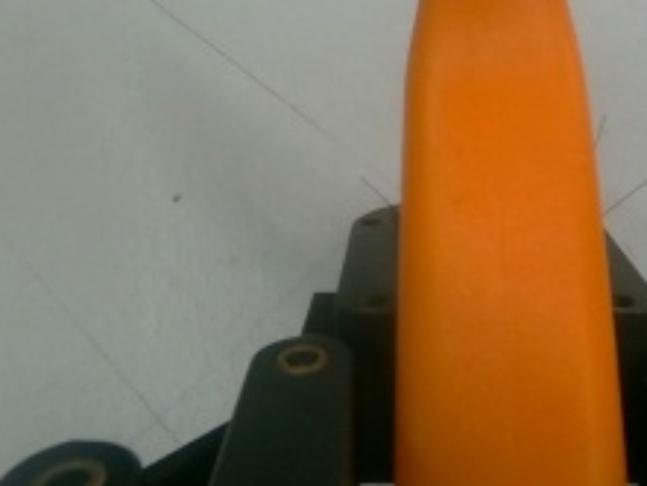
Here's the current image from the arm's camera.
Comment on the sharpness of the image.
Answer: Soft and slightly blurry.
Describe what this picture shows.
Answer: A smooth orange object stands upright in front of dark gripper parts, above a pale surface marked with thin dark lines.
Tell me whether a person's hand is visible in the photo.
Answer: No, there is no hand in view.
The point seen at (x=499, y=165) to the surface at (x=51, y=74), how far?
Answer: approximately 8.2in
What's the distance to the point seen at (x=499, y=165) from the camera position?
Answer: approximately 3.0in
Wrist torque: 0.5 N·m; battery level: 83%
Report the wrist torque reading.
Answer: 0.5 N·m
